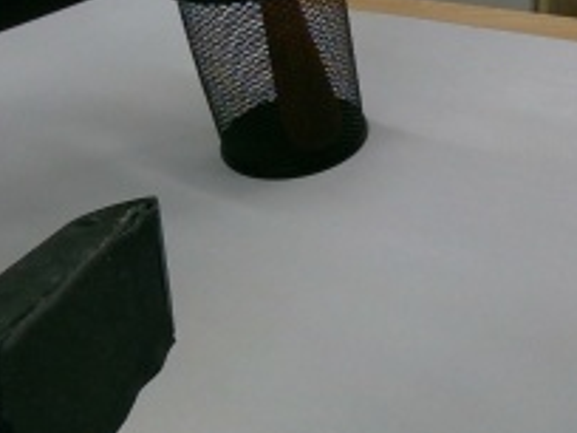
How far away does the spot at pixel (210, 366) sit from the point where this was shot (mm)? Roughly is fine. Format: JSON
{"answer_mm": 232}
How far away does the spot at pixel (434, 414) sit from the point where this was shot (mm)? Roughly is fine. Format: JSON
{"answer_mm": 194}
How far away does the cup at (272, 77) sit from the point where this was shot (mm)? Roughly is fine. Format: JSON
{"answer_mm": 292}
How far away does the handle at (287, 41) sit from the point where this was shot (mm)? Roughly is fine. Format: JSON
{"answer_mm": 282}
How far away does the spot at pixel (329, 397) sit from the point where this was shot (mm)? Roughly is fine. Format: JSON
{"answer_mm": 209}
